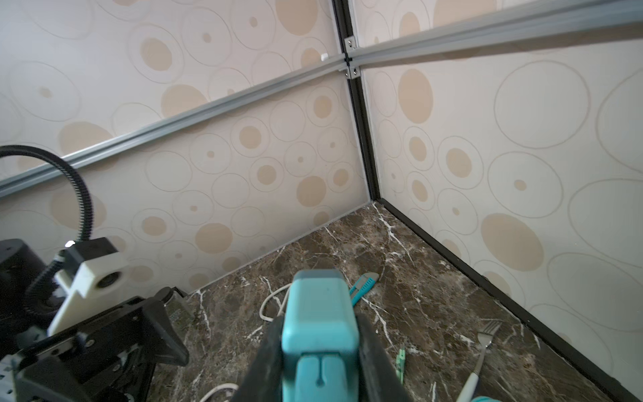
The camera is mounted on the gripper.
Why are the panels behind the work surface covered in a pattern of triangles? The panels are actually patterned with circles and ovals, not triangles.
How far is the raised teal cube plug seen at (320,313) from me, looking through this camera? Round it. roughly 8 centimeters
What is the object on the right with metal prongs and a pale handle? It is a fork.
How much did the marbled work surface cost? Can't tell from the photo.
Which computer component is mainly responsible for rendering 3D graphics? The GPU.
